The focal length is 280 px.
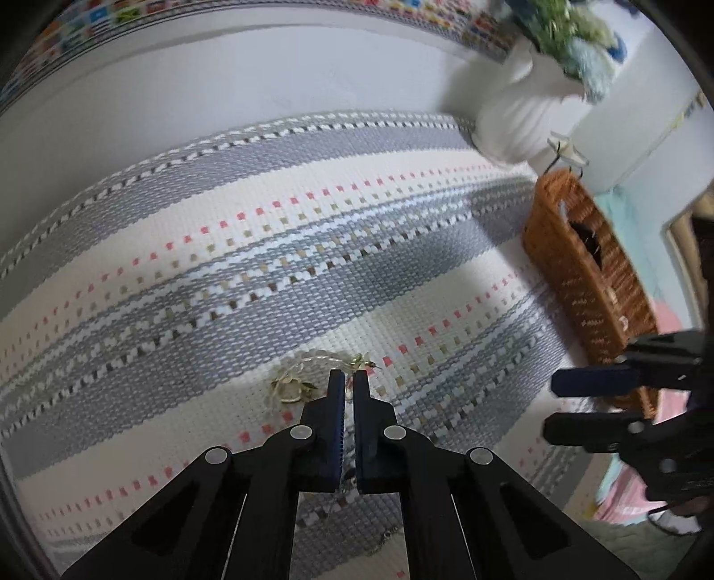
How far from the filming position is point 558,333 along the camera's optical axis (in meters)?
0.208

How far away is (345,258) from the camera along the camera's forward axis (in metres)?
0.176

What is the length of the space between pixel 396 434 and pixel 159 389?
125 millimetres

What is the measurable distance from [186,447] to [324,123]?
263 millimetres

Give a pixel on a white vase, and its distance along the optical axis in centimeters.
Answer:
(512, 116), 21.9 centimeters

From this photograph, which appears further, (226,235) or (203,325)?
(226,235)

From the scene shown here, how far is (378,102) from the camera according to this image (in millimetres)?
237

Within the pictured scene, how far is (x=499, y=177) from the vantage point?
0.916 ft

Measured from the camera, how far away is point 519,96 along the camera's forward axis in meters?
0.201

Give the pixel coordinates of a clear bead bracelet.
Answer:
(312, 374)

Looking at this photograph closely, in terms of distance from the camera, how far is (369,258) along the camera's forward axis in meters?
0.181

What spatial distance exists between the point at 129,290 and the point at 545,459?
32.3cm

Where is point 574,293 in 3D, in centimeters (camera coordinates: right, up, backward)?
(20.7, 1.1, -19.4)

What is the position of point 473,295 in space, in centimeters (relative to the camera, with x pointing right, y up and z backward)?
(9.2, 0.8, -19.3)

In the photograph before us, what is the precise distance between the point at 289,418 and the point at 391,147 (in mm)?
241

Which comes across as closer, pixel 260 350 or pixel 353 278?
pixel 260 350

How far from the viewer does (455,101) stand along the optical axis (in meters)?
0.276

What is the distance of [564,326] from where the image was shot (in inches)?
8.42

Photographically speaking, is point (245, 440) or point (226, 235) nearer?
point (245, 440)
